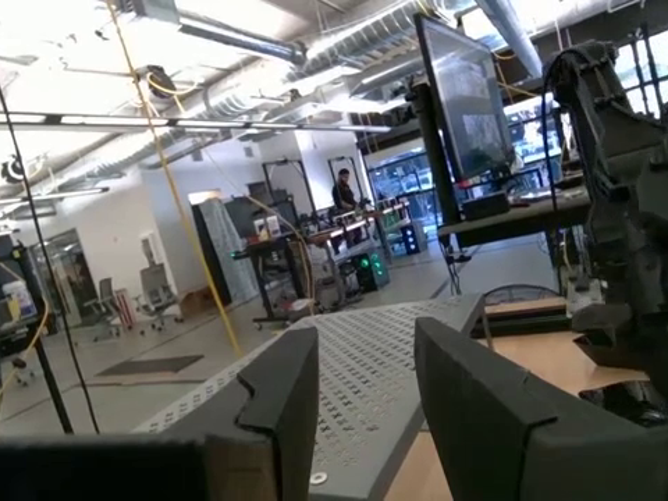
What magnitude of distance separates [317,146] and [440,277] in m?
2.21

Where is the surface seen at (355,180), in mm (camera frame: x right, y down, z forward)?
(261, -875, 5643)

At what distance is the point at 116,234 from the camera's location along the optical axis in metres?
5.65

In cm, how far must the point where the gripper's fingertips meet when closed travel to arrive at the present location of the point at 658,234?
42.6

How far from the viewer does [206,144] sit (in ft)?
17.87

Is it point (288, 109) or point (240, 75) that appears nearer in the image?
point (240, 75)

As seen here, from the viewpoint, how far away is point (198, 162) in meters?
5.53

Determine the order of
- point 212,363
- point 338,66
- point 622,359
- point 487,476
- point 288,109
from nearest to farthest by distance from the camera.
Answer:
point 487,476, point 622,359, point 212,363, point 338,66, point 288,109

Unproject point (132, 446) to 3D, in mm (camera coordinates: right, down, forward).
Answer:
(-16, 15, 35)

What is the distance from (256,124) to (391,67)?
65.23 inches

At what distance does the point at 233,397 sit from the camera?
0.221 feet

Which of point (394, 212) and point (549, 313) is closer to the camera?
point (549, 313)

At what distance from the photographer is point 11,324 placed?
222.7 centimetres

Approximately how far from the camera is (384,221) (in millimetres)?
5652

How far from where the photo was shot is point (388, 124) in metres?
5.73

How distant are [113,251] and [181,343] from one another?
5.253 ft

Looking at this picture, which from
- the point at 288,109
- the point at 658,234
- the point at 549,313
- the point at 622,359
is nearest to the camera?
the point at 658,234

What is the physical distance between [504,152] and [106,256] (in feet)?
17.51

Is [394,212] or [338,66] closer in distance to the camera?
[338,66]

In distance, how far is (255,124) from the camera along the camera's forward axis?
5.25 meters

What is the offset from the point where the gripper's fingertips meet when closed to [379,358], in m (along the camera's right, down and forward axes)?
(0.030, 0.069, 0.262)

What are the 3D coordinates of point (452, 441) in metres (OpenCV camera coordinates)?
(0.022, 0.035, 0.082)

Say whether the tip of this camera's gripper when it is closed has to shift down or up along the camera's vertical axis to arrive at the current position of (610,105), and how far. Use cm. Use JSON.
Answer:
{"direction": "up", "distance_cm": 18.8}

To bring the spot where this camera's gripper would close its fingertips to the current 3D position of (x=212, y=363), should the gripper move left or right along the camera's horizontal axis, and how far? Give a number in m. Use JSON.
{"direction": "left", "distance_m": 1.101}

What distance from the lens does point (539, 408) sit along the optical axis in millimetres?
63

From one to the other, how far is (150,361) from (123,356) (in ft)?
2.20

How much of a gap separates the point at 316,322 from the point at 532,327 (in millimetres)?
393
